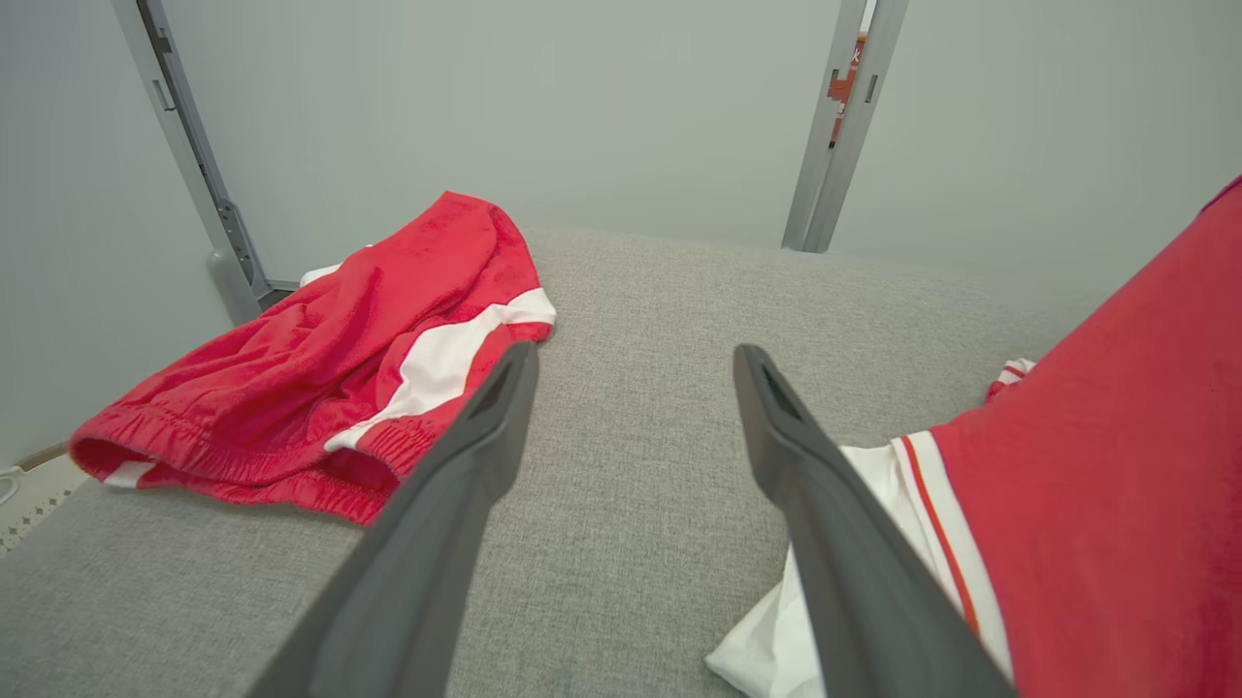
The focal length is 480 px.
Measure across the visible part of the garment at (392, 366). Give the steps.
Physical size ≈ 21.4 cm
Edges: (195, 489), (537, 277)
Apparent size = √((537 − 195)² + (489 − 277)²) = 402 px
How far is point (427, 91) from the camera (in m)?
0.686
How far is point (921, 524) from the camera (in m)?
0.194
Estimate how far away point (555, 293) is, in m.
0.348
